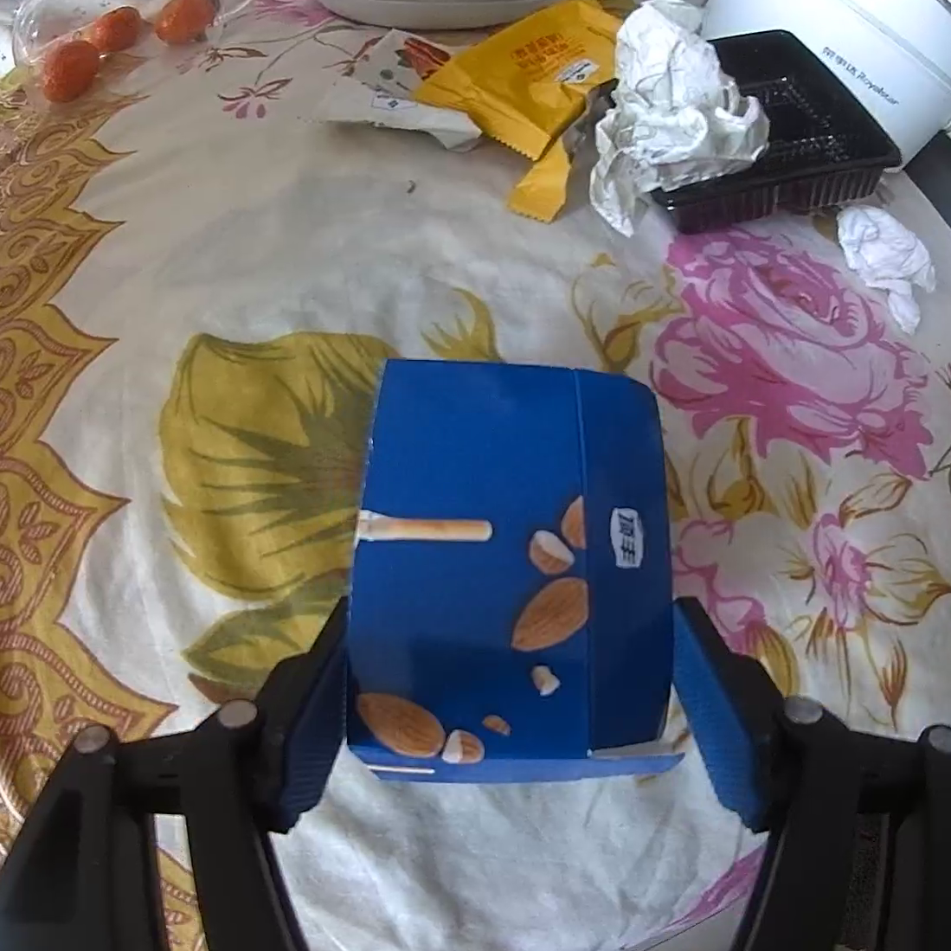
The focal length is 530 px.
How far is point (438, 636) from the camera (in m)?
0.098
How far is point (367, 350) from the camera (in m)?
0.159
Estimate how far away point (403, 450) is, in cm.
11.2
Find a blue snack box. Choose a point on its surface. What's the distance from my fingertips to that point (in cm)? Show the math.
Where the fingertips would meet: pixel (515, 612), depth ≈ 13.1 cm
Blue snack box: pixel (504, 652), depth ≈ 9.8 cm
Ahead = object depth - fingertip depth = 9.8 - 13.1 = -3.3 cm
Right of the fingertips ≈ -0.2 cm
Down from the fingertips ≈ -0.1 cm
Total distance = √(ahead² + right² + down²) = √((-3.3)² + (-0.2)² + (-0.1)²) = 3.3 cm
